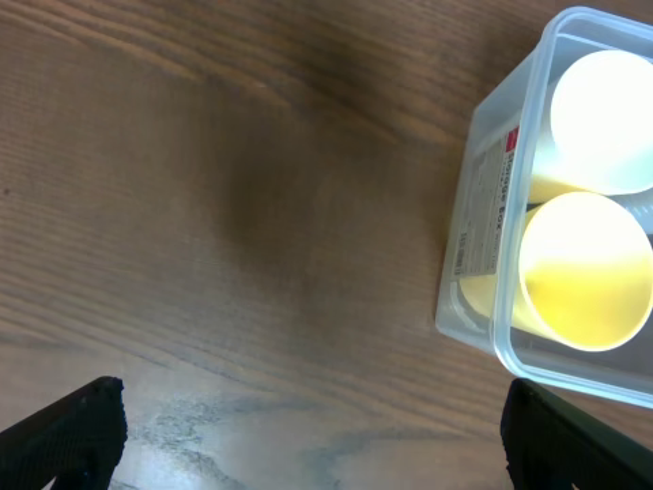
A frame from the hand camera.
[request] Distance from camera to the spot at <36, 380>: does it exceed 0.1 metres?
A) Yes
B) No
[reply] A) Yes
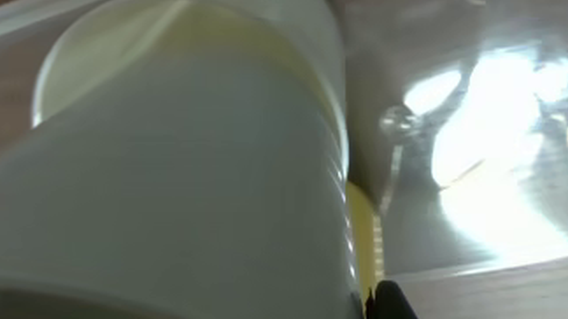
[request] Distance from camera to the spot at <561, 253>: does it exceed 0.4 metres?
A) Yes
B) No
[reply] B) No
